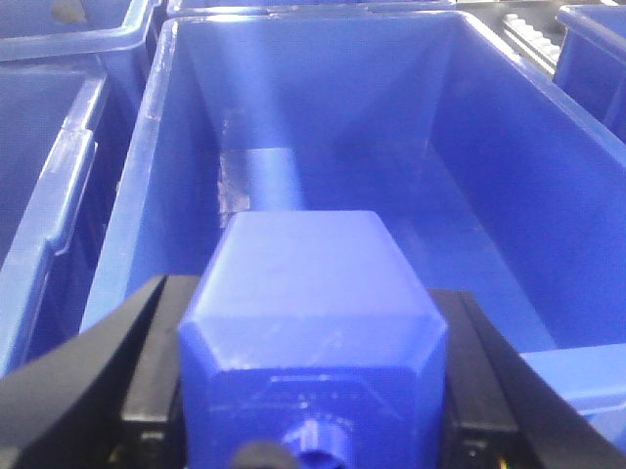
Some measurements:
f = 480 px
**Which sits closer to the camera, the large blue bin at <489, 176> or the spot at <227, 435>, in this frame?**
spot at <227, 435>

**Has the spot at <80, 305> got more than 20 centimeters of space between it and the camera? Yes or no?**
yes

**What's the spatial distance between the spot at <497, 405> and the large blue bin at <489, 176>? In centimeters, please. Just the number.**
45.8

